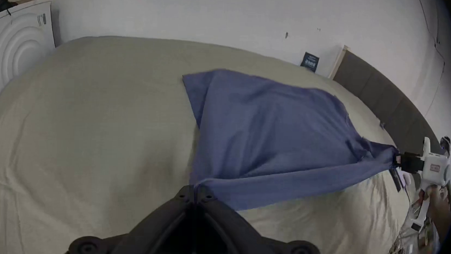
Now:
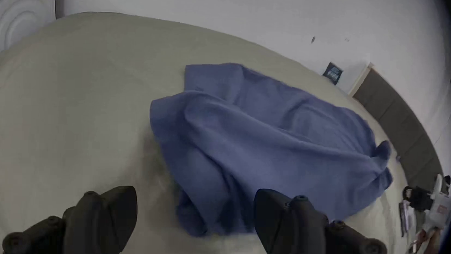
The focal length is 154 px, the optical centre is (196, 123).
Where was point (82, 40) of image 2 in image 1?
[95, 63]
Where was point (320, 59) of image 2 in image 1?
[295, 51]
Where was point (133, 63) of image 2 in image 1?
[145, 77]
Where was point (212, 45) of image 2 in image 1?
[199, 57]
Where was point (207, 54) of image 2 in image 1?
[196, 64]
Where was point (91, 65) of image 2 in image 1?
[115, 82]
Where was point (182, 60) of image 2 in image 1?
[178, 72]
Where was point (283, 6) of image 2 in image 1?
[255, 11]
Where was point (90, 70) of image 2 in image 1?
[115, 85]
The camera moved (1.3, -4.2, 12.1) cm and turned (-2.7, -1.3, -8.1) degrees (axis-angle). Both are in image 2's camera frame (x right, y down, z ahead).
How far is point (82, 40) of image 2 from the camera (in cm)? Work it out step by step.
Same point in image 1: (95, 63)
Lens distortion: too large to triangulate
Depth ≈ 31.4 cm
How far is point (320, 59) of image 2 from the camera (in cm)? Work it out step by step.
Same point in image 1: (295, 51)
Lens distortion: too large to triangulate
Depth ≈ 73.7 cm
